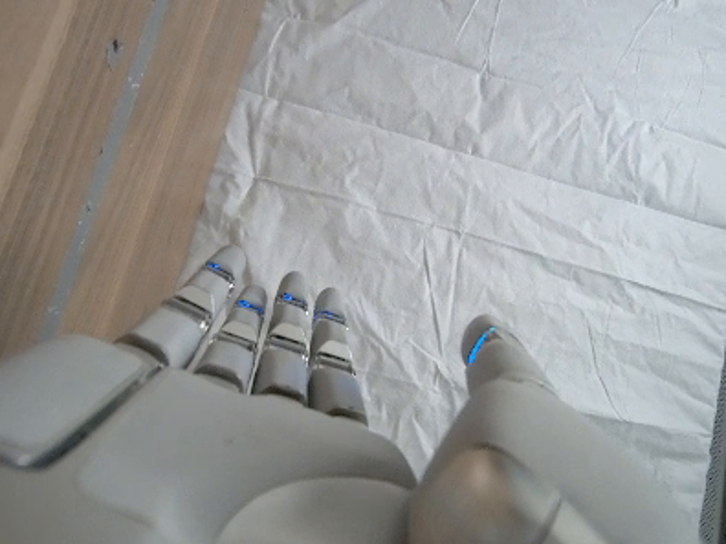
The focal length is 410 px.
What distance is the spot at (39, 41) from the camera at? Tell me briefly. Answer: The spot at (39, 41) sits 17.7 cm from the camera.
If I'm looking through this camera, how far away is the spot at (567, 57)? Tell me briefly. Answer: The spot at (567, 57) sits 66.0 cm from the camera.
Compute the depth of the spot at (213, 220) in camera coordinates. Use a full sentence. Answer: Looking through the camera, the spot at (213, 220) is about 51.3 cm away.
Where along the depth axis is the spot at (532, 253), counting from the camera? Use a full sentence. Answer: The distance from the camera to the spot at (532, 253) is 60.9 cm.
Can you tell me whether the spot at (701, 436) or the spot at (222, 151) is closer to the camera? Use a full sentence. Answer: Between the spot at (701, 436) and the spot at (222, 151), the one that comes first in depth is the spot at (222, 151).
